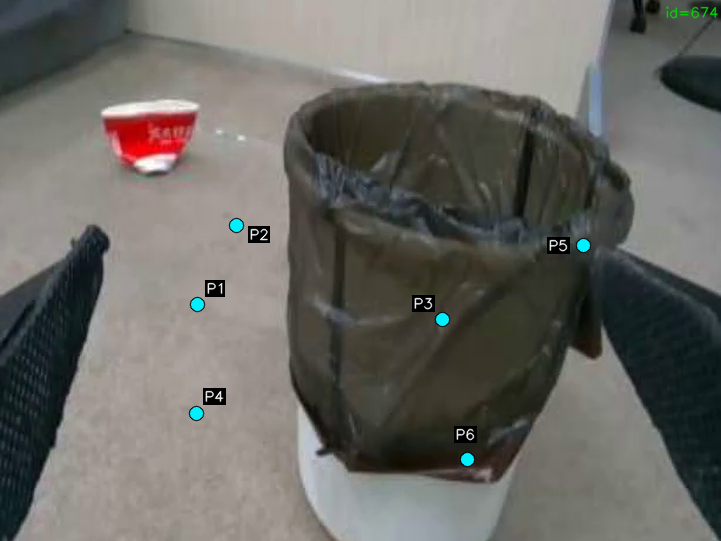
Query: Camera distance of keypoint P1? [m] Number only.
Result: 0.663
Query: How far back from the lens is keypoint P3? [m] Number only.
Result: 0.354
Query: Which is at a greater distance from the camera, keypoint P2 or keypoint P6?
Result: keypoint P2
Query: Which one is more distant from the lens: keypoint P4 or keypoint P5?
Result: keypoint P4
